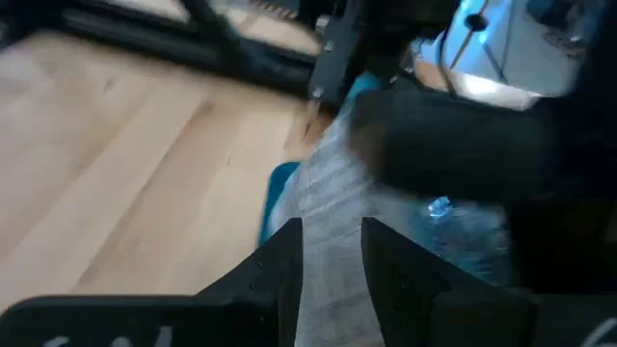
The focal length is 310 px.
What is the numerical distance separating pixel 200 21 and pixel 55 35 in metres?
0.150

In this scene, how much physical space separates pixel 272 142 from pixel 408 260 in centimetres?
21.9

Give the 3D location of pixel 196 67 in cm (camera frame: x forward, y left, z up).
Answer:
(32.7, 11.6, 11.3)

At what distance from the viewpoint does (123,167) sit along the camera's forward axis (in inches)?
9.08

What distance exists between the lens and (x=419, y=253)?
0.077m

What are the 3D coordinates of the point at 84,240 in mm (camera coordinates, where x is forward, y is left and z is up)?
(190, 137, -40)

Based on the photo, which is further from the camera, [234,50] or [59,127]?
[234,50]

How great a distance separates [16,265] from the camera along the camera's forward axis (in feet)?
0.572

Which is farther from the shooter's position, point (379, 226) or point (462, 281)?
point (379, 226)

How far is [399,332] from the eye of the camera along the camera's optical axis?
0.074 metres

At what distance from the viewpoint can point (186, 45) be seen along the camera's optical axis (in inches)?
12.92

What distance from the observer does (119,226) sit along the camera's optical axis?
0.201m

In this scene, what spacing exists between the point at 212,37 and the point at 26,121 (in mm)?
175

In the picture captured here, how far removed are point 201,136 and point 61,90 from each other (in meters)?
0.130

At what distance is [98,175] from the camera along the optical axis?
8.72 inches

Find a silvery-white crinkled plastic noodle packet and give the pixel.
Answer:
(328, 240)

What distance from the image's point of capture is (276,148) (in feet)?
0.899

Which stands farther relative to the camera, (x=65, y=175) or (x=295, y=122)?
(x=295, y=122)
